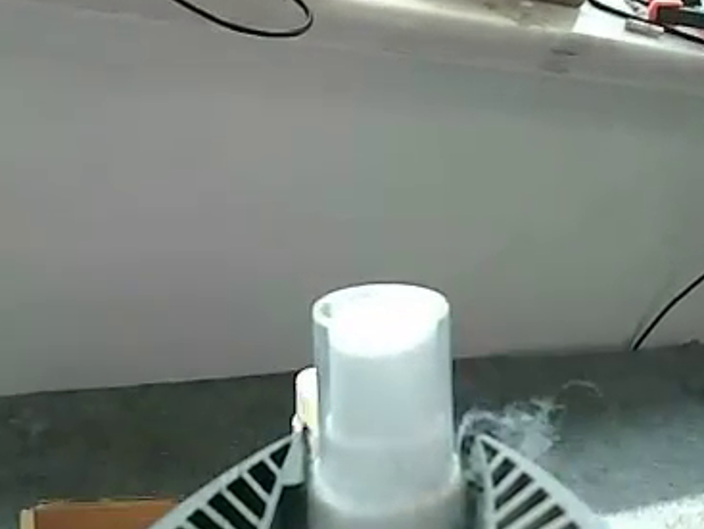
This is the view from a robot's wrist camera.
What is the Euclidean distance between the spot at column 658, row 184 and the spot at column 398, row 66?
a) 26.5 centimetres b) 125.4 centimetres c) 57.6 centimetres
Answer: a
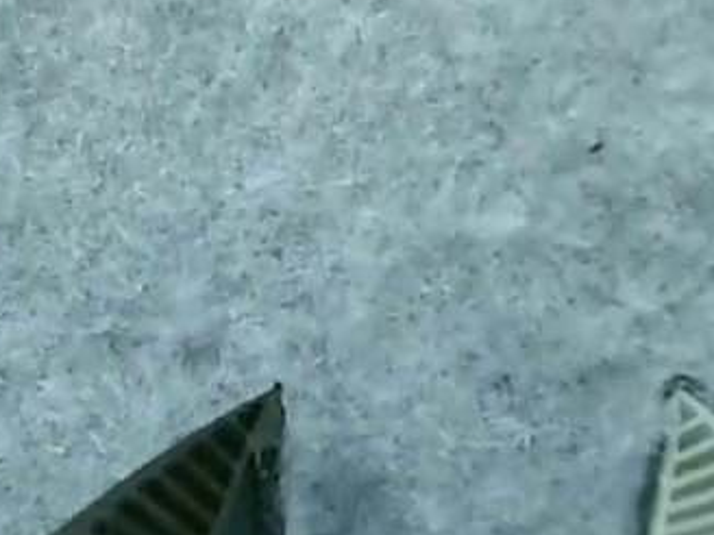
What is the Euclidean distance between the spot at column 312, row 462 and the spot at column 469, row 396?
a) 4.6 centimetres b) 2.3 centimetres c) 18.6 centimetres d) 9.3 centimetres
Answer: b
